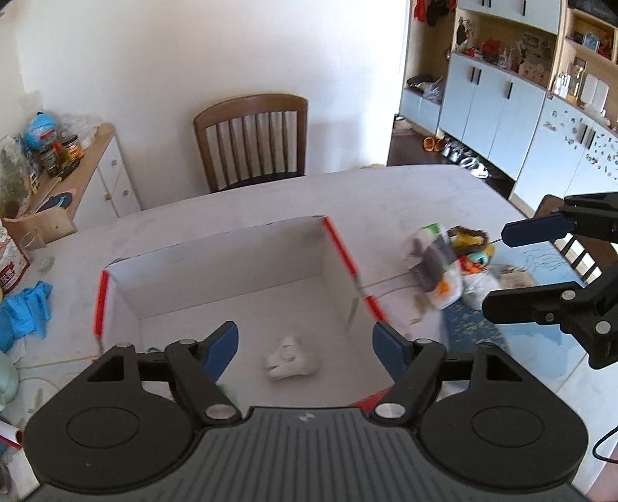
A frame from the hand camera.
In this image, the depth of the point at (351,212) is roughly 520mm.
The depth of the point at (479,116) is 1891mm.
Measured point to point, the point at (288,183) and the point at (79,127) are 834mm apart.
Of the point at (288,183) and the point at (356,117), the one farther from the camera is the point at (356,117).
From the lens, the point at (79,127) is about 710mm away.
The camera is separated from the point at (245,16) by 764mm.
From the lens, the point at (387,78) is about 1150mm away.
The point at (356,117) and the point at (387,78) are 252mm apart.
